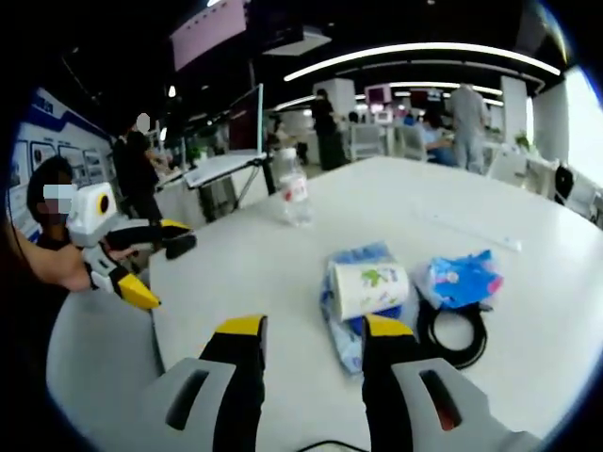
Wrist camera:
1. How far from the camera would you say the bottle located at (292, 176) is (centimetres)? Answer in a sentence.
Along the camera's viewing axis, the bottle located at (292, 176) is 41.1 centimetres out.
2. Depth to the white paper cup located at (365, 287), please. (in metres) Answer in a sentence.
The white paper cup located at (365, 287) sits 0.195 metres from the camera.
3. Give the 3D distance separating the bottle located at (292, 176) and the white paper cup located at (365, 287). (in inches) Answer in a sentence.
A string stretched from the bottle located at (292, 176) to the white paper cup located at (365, 287) would measure 11.5 inches.
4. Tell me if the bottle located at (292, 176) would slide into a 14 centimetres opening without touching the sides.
Yes.
